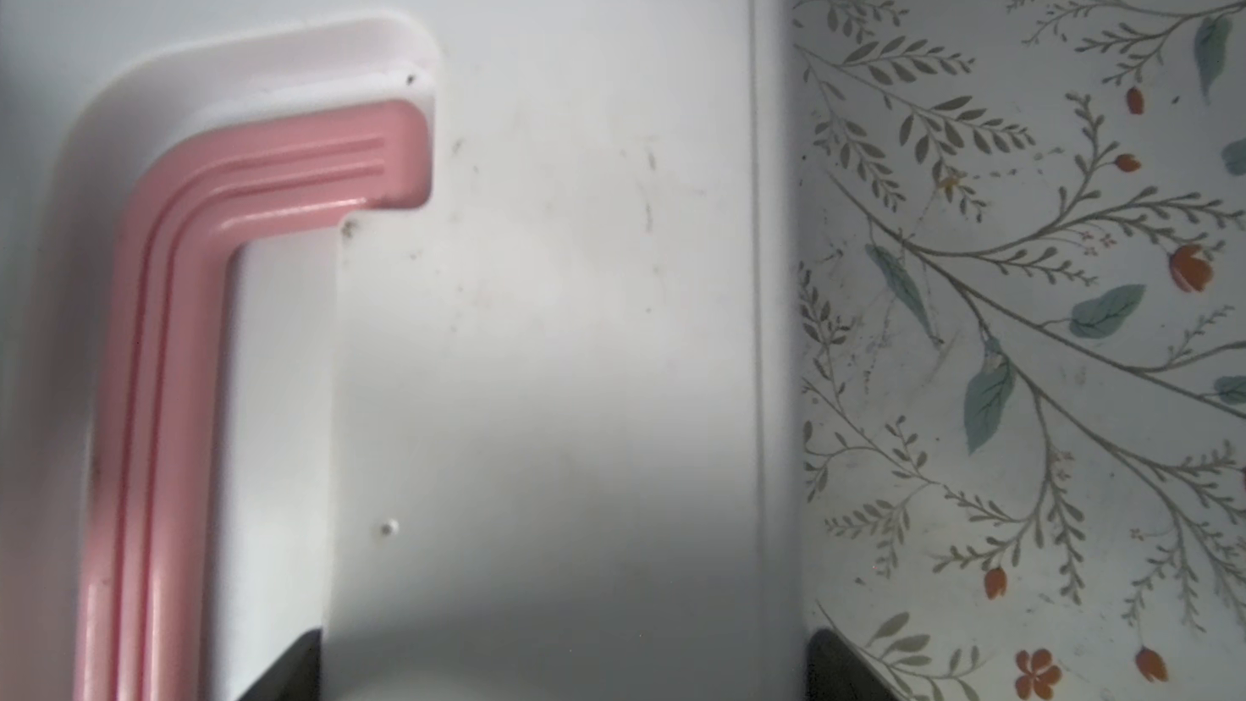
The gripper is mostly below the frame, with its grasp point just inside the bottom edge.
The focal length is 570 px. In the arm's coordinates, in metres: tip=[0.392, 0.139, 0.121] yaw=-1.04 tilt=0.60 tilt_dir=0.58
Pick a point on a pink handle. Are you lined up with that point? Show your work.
Pink handle: pixel (156, 389)
Spot straight below the gripper: (564, 665)
Offset right in the picture ≈ -0.067 m
Offset up in the picture ≈ 0.043 m
Picture right, in the arm's axes = (cos(yaw), sin(yaw)) = (cos(-1.04), sin(-1.04)) = (0.506, -0.862)
Picture up, in the arm's axes = (-sin(yaw), cos(yaw)) = (0.862, 0.506)
Move = offset right × picture right + offset up × picture up = -0.067 × (0.506, -0.862) + 0.043 × (0.862, 0.506) = (0.003, 0.080) m
New position = tip + move = (0.392, 0.139) + (0.003, 0.080) = (0.395, 0.219) m
Distance to move = √(0.003² + 0.080²) = 0.080 m
Lined up (within 0.02 m)? 0.080 ≥ 0.02, so no
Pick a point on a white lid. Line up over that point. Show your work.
White lid: pixel (559, 196)
Spot straight below the gripper: (564, 665)
Offset right in the picture ≈ 0.001 m
Offset up in the picture ≈ 0.068 m
Picture right, in the arm's axes = (cos(yaw), sin(yaw)) = (cos(-1.04), sin(-1.04)) = (0.506, -0.862)
Picture up, in the arm's axes = (-sin(yaw), cos(yaw)) = (0.862, 0.506)
Move = offset right × picture right + offset up × picture up = 0.001 × (0.506, -0.862) + 0.068 × (0.862, 0.506) = (0.059, 0.034) m
New position = tip + move = (0.392, 0.139) + (0.059, 0.034) = (0.451, 0.173) m
Distance to move = √(0.059² + 0.034²) = 0.068 m
Lined up to begin with (within 0.02 m)? 0.068 ≥ 0.02, so no
